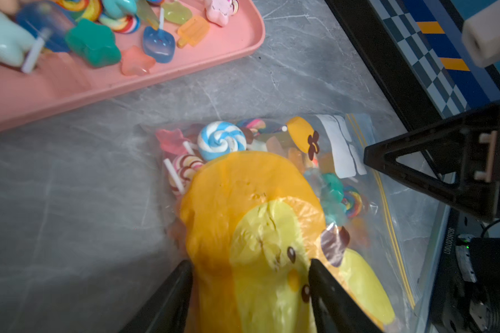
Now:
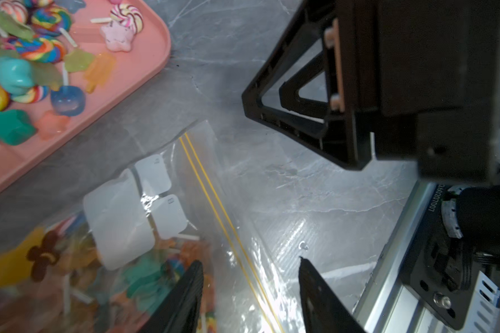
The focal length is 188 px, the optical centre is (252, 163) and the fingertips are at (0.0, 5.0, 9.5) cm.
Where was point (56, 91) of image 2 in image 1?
[154, 29]
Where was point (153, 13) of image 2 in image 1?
[251, 3]
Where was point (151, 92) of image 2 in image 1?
[235, 71]
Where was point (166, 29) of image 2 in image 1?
[261, 21]
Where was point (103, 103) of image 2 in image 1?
[193, 62]
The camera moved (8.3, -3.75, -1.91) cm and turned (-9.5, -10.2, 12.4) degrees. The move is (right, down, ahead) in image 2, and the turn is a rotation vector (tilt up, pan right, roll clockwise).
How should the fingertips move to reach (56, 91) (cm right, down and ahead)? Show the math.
In image 1: (154, 29)
Lens distortion: small
With the camera's turn undone = (154, 29) rotated by (9.5, 10.2, -12.4) degrees = (154, 14)
Parallax in x = 154 - 56 = 98 px
Pixels from centre = 154 - 252 = -98 px
Depth = (focal length * move right - pixels from centre * move ahead) / parallax = (188 * 8.3 - (-98) * (-1.91)) / 98 = (1560.4 - 187.18) / 98 = 1373.22 / 98 = 14.0 cm
Right of the camera ~ -14.5 cm
Down from the camera ~ -5.1 cm
Offset = (right, down, depth) - fingertips = (-14.5, -5.1, 14.0) - (0.0, 5.0, 9.5) = (-14.5, -10.1, 4.5) cm
Between the fingers? no
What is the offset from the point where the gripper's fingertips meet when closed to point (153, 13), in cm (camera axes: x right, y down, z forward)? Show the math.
In image 1: (251, 3)
Lens distortion: small
With the camera's turn undone = (251, 3) rotated by (9.5, 10.2, -12.4) degrees = (243, -58)
Parallax in x = 243 - 153 = 90 px
Pixels from centre = 243 - 252 = -9 px
Depth = (focal length * move right - pixels from centre * move ahead) / parallax = (188 * 8.3 - (-9) * (-1.91)) / 90 = (1560.4 - 17.19) / 90 = 1543.21 / 90 = 17.1 cm
Right of the camera ~ -8.9 cm
Down from the camera ~ -12.8 cm
Offset = (right, down, depth) - fingertips = (-8.9, -12.8, 17.1) - (0.0, 5.0, 9.5) = (-8.9, -17.8, 7.6) cm
Between the fingers? no
